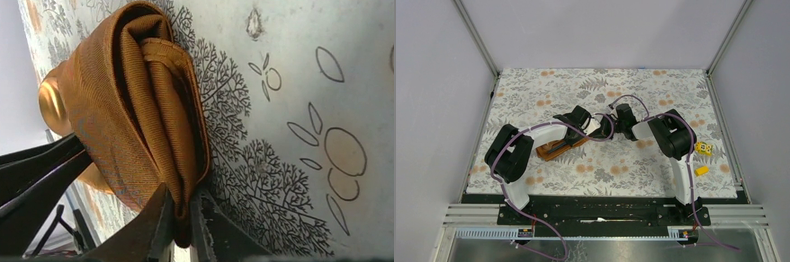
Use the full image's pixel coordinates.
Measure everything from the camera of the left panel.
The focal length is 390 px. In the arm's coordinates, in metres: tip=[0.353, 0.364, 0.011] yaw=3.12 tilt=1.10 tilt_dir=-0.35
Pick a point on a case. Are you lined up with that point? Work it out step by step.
Case: pixel (137, 101)
Where the gripper would land if lowered straight down: (197, 183)
Offset right in the picture ≈ -0.004 m
Offset up in the picture ≈ 0.039 m
Picture right, in the arm's axes = (cos(yaw), sin(yaw)) = (cos(3.12), sin(3.12)) = (-1.000, 0.022)
Picture up, in the arm's axes = (-sin(yaw), cos(yaw)) = (-0.022, -1.000)
Move = offset right × picture right + offset up × picture up = -0.004 × (-1.000, 0.022) + 0.039 × (-0.022, -1.000) = (0.003, -0.039) m
Target = tip + move = (0.353, 0.364) + (0.003, -0.039) = (0.356, 0.325) m
Length of the move = √(0.003² + (-0.039)²) = 0.039 m
Lined up (within 0.02 m)? 0.039 ≥ 0.02, so no
